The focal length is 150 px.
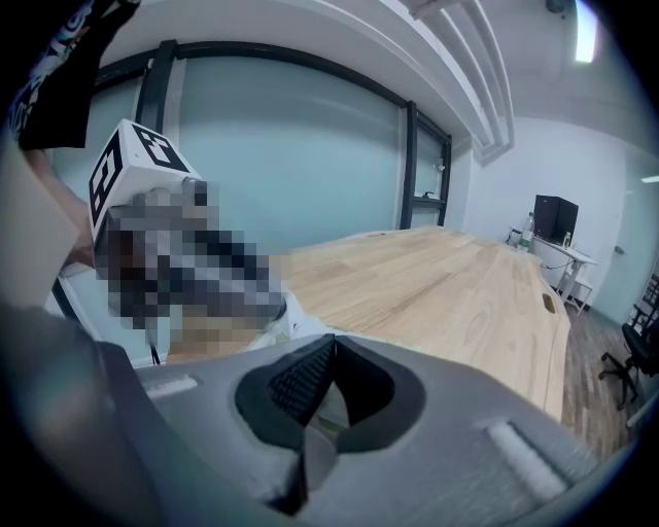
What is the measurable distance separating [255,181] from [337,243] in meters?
0.547

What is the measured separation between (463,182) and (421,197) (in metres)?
0.725

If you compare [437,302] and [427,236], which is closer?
[437,302]

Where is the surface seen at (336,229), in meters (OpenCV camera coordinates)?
(0.020, -0.210, 1.079)

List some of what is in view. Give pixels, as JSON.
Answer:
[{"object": "white pack", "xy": [277, 322]}]

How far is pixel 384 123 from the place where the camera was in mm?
969

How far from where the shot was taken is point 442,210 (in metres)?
1.797

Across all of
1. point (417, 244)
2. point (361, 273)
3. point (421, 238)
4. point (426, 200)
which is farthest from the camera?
point (426, 200)

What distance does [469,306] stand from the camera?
0.237 meters

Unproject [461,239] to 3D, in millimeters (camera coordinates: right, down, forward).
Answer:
(705, -107, 711)

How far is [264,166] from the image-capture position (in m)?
0.701

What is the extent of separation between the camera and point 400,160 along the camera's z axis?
46.19 inches

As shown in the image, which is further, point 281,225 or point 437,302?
point 281,225

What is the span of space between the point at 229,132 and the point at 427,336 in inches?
40.61

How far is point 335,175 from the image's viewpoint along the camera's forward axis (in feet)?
3.052

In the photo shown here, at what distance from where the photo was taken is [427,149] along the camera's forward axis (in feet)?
4.415

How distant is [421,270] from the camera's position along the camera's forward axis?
0.383 meters

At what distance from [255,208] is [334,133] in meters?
0.667
